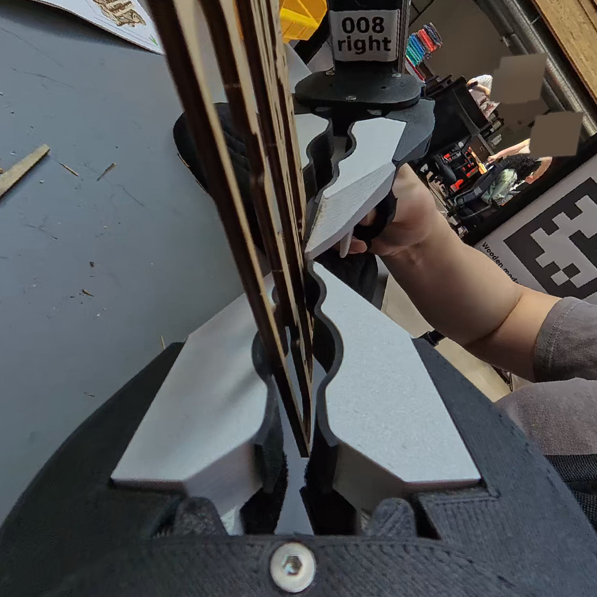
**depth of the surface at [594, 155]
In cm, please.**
It's 57.8 cm away.

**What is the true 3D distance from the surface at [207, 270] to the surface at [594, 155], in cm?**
Close to 66.0 cm.

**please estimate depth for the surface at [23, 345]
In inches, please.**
Around 4.7 in.

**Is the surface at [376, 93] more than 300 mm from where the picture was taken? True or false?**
False.

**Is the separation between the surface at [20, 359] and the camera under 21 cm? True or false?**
True.

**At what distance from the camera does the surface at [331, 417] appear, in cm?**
Roughly 7.5 cm.

